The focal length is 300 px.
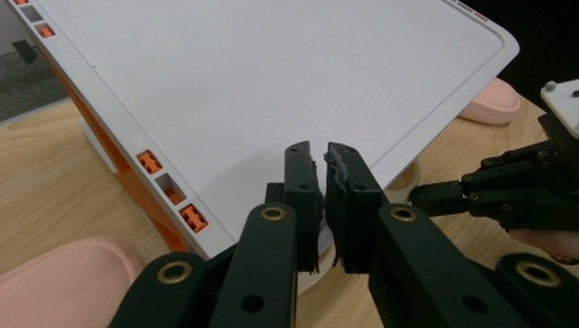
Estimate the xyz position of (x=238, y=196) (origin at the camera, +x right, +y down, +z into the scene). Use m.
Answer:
(-0.018, 0.011, 0.105)

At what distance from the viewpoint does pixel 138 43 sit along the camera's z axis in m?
0.135

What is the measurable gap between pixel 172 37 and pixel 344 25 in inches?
3.83

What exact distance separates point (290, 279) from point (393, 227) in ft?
0.091

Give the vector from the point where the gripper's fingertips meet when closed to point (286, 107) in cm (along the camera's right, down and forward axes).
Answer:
(-1.1, -3.3, 1.9)

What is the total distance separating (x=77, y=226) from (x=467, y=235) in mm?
375

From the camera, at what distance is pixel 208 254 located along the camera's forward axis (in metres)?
0.090

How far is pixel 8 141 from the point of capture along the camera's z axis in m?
0.277

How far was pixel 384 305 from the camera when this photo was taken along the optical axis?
0.239ft

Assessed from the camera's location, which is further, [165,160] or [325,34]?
[325,34]

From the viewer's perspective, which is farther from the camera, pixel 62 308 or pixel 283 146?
pixel 62 308

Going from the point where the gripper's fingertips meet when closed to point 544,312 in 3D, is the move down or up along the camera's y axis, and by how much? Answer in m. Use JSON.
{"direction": "down", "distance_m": 0.017}

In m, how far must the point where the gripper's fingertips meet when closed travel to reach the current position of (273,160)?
0.018

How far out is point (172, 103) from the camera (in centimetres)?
12.2

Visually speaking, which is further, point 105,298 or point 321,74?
point 105,298

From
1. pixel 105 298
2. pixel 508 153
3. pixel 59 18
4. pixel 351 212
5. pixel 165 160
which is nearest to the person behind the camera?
pixel 351 212

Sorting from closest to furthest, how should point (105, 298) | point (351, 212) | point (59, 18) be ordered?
point (351, 212) < point (59, 18) < point (105, 298)

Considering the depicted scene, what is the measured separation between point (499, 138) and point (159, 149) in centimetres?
45.0

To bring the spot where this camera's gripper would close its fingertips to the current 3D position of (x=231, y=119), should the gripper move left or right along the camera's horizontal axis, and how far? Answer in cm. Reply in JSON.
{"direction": "left", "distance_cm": 3.4}

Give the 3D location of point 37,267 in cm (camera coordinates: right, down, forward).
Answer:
(-17.4, 7.1, 20.3)

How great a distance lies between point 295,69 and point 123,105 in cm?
7.9

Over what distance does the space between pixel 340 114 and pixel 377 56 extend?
52 millimetres

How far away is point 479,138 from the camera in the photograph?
398mm

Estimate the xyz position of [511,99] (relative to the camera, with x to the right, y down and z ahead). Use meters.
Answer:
(0.309, -0.091, 0.410)

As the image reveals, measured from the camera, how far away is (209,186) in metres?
0.105

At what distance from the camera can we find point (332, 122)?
133 millimetres

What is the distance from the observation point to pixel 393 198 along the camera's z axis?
248 mm
